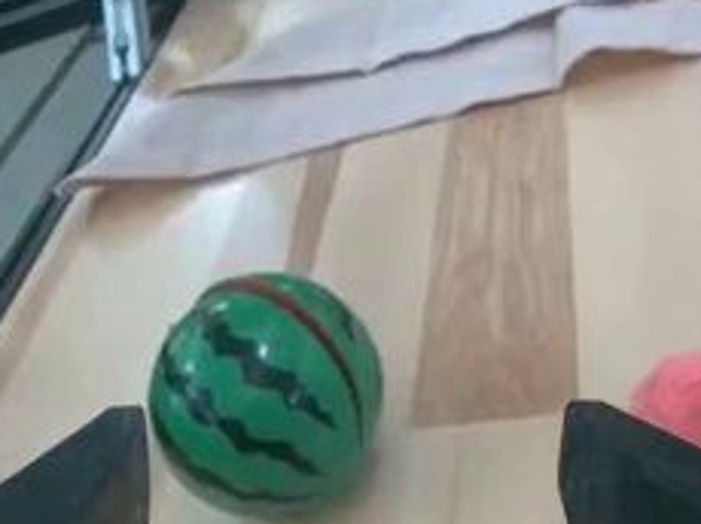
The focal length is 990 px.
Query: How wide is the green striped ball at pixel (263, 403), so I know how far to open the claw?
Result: 6.0 cm
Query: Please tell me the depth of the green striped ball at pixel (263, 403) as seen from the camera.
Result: 23.6 cm
